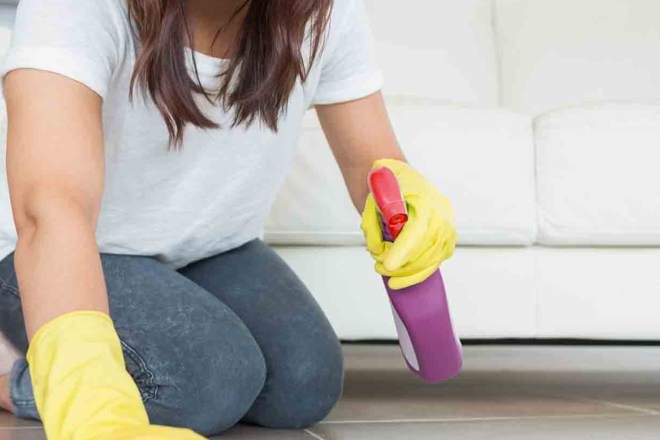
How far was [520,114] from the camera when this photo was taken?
156 centimetres

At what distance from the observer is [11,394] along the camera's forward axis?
1.26 metres

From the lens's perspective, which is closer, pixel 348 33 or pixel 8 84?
pixel 8 84

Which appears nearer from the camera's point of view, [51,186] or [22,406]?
[51,186]

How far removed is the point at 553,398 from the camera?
59.2 inches

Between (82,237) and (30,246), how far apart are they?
0.04m

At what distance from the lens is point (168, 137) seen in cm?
108

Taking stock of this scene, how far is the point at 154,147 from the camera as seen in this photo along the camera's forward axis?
1.09m

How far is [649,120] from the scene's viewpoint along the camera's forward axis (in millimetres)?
1493

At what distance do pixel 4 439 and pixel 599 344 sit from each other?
0.87 meters

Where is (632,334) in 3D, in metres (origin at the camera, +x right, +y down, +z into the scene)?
(0.45, 0.17, 1.47)

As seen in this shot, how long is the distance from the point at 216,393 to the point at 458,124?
0.62m

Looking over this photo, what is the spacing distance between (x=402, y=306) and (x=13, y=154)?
427 millimetres

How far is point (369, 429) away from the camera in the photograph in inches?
45.3

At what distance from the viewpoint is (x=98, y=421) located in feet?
2.32

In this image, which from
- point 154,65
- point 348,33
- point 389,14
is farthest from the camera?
point 389,14

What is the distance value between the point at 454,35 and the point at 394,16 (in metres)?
0.14

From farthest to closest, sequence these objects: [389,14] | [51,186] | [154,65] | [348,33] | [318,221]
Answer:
[389,14] → [318,221] → [348,33] → [154,65] → [51,186]

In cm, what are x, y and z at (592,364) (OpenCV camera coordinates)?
(64, 35, 243)

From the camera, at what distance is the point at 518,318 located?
1.48m

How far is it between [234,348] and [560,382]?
3.01 ft

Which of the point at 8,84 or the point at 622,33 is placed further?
the point at 622,33

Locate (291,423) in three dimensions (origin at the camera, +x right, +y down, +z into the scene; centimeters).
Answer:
(-4, 23, 117)
